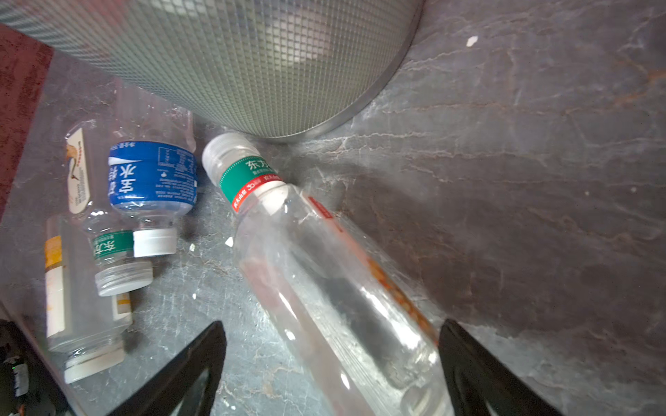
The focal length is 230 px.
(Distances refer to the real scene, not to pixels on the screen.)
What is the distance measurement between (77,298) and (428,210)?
318 mm

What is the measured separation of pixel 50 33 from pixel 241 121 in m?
0.089

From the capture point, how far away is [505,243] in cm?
14.0

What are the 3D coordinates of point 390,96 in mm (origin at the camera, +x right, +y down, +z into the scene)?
(47, -75, 177)

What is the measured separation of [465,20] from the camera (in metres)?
0.163

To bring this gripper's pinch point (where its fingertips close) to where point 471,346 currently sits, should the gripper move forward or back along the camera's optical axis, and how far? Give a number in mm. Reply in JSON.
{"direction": "back", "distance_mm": 18}

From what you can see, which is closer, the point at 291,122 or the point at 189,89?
the point at 189,89

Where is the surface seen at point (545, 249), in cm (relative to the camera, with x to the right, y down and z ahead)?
(12.2, 2.5, 13.3)

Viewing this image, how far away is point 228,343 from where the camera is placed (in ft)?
0.674

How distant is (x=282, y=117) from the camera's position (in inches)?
6.52

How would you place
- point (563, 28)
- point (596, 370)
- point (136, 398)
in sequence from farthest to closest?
point (563, 28) > point (596, 370) > point (136, 398)

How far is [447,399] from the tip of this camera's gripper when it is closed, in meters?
0.072

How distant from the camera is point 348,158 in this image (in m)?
0.184

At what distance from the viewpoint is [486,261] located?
142 mm

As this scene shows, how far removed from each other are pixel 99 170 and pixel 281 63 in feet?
0.693

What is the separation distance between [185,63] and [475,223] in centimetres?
17.9

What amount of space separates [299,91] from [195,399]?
146 millimetres

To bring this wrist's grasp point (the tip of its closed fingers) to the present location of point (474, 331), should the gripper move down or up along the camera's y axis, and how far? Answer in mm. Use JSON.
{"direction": "down", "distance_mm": 22}

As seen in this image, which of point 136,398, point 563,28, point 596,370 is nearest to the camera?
point 136,398

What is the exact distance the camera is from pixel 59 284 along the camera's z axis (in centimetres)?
21.9

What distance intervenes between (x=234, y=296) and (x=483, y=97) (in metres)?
0.241

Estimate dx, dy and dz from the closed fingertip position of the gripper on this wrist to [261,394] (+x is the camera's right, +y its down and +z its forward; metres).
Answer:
(-0.053, 0.094, 0.093)

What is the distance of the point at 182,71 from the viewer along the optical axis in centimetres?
11.5

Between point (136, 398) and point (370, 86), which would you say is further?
point (370, 86)

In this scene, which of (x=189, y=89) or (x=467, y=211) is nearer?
(x=189, y=89)

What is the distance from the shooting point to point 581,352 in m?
0.122

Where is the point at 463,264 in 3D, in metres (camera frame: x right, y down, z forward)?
(0.084, 0.037, 0.147)
